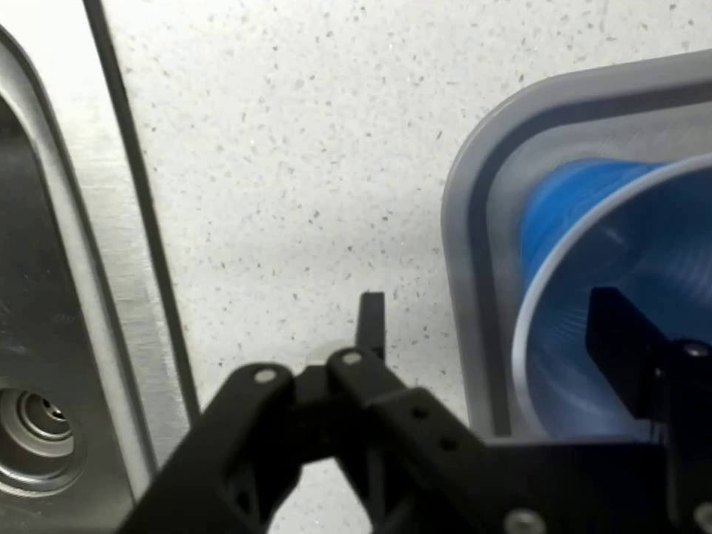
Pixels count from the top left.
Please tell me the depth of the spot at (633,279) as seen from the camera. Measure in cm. 22.8
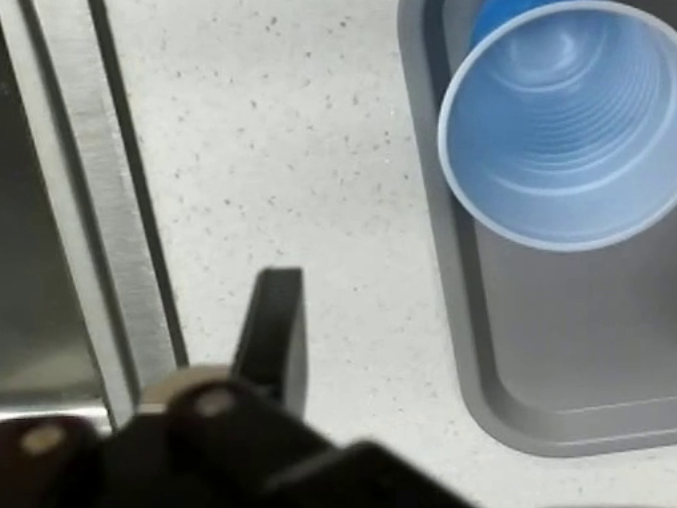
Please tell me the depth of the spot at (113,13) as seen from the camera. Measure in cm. 43.9
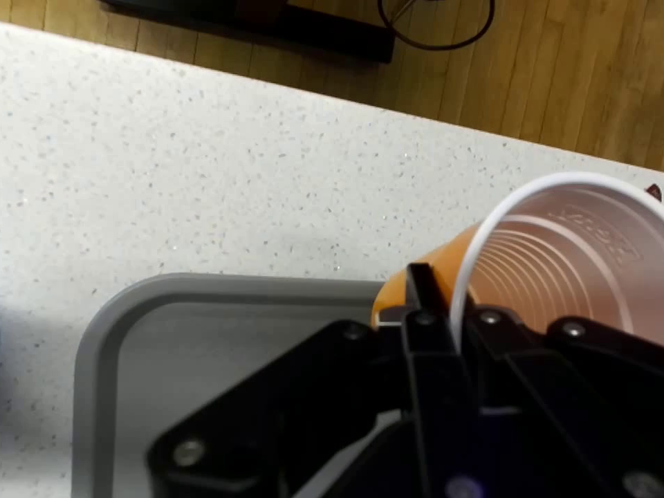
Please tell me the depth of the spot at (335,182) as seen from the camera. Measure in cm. 32.2
